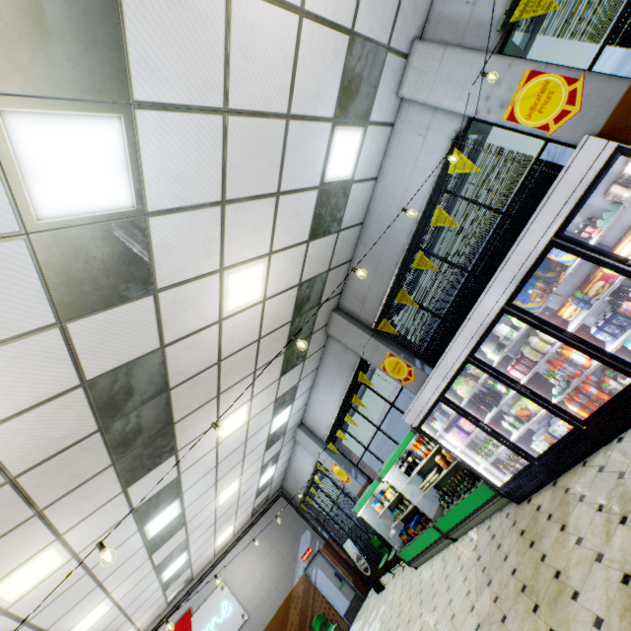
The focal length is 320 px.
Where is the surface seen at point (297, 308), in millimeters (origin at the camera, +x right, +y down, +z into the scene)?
(-364, -147, 6289)

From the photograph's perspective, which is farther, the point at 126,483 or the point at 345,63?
the point at 126,483

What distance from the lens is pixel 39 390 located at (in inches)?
122

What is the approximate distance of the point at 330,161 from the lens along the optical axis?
4.66 meters

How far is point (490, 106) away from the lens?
4.35m

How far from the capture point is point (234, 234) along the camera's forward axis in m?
3.96

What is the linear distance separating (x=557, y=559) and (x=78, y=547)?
670 cm

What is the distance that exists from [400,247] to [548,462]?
4.28 metres

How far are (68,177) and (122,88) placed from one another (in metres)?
0.78

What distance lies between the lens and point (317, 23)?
329 cm

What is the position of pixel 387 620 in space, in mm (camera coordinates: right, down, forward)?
(1795, 7560, 7816)

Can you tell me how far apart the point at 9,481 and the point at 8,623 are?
3.24 m

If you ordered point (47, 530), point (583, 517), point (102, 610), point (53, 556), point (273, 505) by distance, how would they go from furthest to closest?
point (273, 505)
point (102, 610)
point (53, 556)
point (47, 530)
point (583, 517)

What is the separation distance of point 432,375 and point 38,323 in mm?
5321

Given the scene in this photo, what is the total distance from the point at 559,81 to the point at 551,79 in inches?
3.7

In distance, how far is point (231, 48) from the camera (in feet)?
9.12

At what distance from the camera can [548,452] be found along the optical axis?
473 cm

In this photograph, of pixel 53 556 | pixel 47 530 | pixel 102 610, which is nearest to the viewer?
pixel 47 530

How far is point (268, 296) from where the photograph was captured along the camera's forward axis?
17.4ft

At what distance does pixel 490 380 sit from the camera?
5297 mm

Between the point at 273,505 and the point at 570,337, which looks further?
the point at 273,505

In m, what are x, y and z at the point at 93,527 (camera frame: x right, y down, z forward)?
(-3.50, 3.34, 4.96)

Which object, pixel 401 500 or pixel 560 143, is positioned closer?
pixel 560 143
